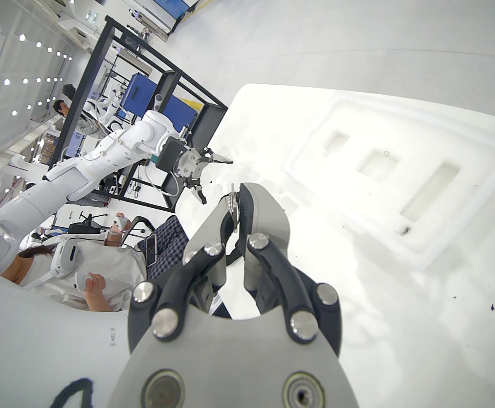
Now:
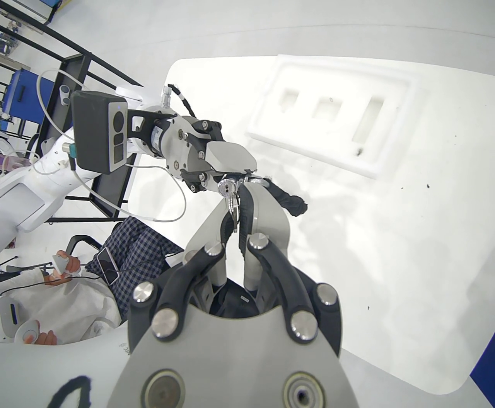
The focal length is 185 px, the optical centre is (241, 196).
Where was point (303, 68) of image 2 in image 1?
[362, 110]
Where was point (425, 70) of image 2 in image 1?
out of view
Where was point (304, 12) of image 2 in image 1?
[406, 35]
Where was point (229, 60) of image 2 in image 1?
[289, 90]
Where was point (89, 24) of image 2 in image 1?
[201, 38]
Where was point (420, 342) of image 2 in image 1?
out of view
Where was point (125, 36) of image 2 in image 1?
[226, 51]
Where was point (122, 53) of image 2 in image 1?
[220, 67]
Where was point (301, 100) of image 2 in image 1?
[349, 147]
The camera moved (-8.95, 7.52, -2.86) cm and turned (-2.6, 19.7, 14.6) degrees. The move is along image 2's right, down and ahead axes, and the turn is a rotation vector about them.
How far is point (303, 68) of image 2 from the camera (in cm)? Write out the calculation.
Match in image 1: (362, 110)
Lens distortion: too large to triangulate
Estimated depth ≈ 42.0 cm
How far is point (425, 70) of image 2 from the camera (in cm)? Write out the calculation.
Match in image 1: out of view, so can't triangulate
Estimated depth ≈ 33.0 cm
